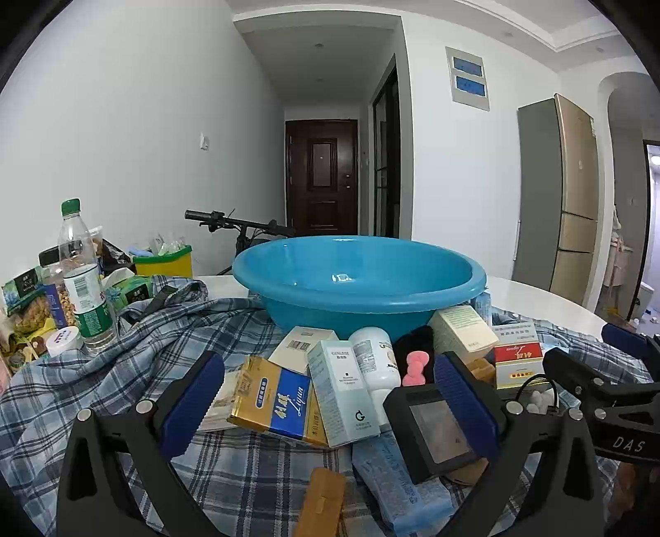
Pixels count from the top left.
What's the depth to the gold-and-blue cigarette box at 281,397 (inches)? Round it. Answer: 6 in
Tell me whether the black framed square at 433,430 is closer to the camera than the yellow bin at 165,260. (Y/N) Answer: Y
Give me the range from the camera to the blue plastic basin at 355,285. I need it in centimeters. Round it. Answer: 47 cm
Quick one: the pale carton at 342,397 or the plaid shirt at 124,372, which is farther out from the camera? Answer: the plaid shirt
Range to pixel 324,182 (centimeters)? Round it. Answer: 394 cm
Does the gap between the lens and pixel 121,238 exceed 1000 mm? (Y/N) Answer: N
